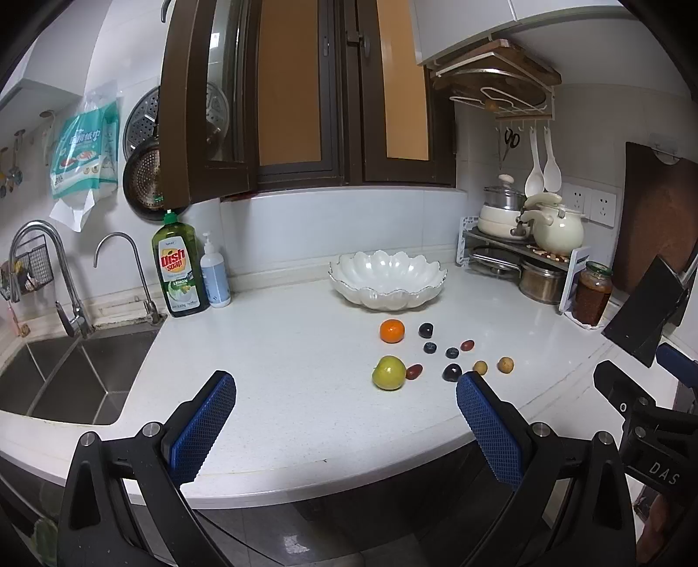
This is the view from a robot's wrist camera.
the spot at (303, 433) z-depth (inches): 11.7
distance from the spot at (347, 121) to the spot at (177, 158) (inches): 21.1
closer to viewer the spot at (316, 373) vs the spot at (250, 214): spot at (316, 373)
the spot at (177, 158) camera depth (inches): 12.5
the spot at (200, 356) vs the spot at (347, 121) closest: spot at (200, 356)
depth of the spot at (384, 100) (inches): 26.5
